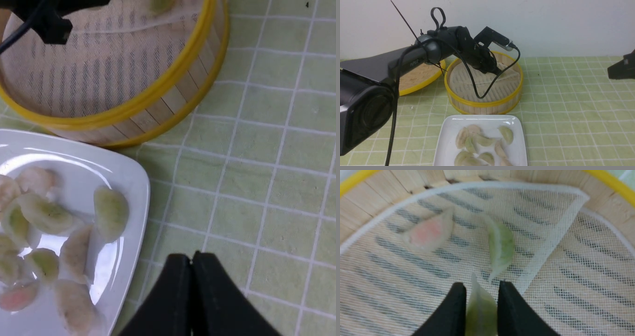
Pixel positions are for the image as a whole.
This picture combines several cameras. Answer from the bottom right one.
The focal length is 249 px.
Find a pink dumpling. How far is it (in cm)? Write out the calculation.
Position in the image: (426, 234)
Opposite edges: (408, 246), (453, 223)
Apparent span = √((453 - 408)² + (246 - 223)²) = 51 px
Real span ≈ 3.9 cm
Depth = focal length × real span / apparent span = 249 × 3.9 / 51 = 19.0 cm
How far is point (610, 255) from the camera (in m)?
0.180
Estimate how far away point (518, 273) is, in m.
0.183
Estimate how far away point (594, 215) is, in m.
0.181
